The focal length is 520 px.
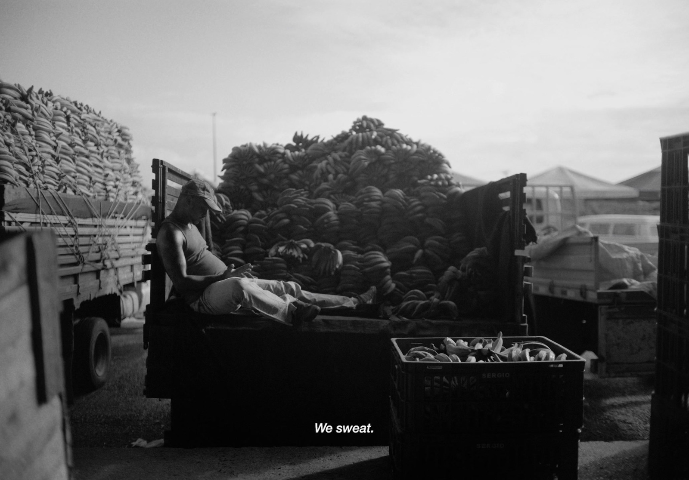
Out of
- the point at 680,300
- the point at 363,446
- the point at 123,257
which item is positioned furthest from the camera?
the point at 123,257

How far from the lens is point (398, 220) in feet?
17.2

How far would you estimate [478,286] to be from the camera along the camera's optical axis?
4.20m

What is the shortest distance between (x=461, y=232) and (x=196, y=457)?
3068mm

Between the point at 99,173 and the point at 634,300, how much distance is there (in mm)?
5909

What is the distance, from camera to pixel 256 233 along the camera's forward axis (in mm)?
5195

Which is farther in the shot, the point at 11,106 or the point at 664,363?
the point at 11,106

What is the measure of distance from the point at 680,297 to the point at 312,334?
2317mm

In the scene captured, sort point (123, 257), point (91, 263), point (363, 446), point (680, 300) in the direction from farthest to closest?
point (123, 257)
point (91, 263)
point (363, 446)
point (680, 300)

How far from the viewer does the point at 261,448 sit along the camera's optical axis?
370 cm

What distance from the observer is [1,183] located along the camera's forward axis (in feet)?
13.4

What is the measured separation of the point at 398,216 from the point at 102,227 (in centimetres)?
287

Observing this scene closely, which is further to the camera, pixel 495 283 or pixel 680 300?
pixel 495 283

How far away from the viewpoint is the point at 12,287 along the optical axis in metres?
1.19

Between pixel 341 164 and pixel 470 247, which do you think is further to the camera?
pixel 341 164

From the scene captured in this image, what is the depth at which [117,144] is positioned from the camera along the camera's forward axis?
6.92m

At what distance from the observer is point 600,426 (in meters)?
4.34

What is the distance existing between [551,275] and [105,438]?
4.74m

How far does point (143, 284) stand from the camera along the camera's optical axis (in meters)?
7.51

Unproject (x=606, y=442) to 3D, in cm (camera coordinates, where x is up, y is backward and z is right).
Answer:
(-151, -388, 195)

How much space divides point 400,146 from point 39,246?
4.99 m

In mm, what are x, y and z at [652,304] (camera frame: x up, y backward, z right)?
(-585, -4734, 2797)

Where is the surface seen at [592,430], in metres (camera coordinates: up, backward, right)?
(-1.56, -4.25, 2.02)
